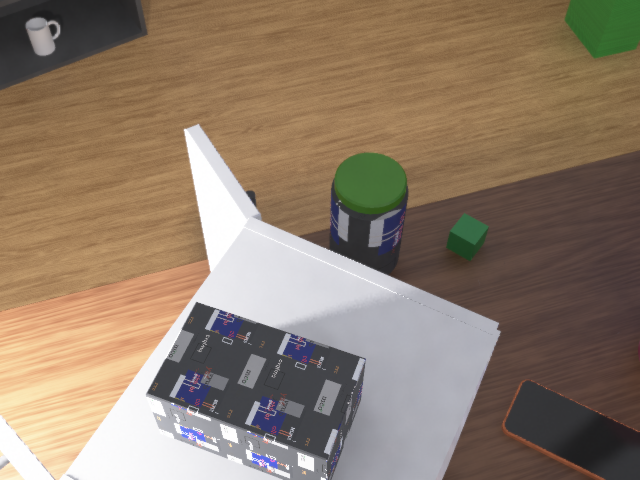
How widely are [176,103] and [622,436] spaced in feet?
6.19

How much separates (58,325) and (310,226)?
1.29 metres

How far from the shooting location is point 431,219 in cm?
100.0

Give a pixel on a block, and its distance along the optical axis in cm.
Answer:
(467, 237), 94.1 cm

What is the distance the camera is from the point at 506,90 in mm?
2482

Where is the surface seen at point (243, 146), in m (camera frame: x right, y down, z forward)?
(-0.226, -0.276, 2.333)

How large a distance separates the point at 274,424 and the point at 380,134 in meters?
1.95

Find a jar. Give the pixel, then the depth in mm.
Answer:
(368, 210), 830 mm

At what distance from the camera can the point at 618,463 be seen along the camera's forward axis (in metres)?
0.81

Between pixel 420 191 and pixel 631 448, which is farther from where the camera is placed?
pixel 420 191

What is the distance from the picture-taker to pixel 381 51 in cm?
258.5

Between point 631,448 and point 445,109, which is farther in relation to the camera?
point 445,109

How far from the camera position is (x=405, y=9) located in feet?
8.90

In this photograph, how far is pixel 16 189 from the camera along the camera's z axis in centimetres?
223.0

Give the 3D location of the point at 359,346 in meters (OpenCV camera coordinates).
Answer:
(0.029, 0.078, 0.577)

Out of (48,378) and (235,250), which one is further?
(48,378)

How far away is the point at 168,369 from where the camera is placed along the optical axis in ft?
1.62

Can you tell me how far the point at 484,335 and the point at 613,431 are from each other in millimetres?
333

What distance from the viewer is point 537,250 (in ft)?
3.19
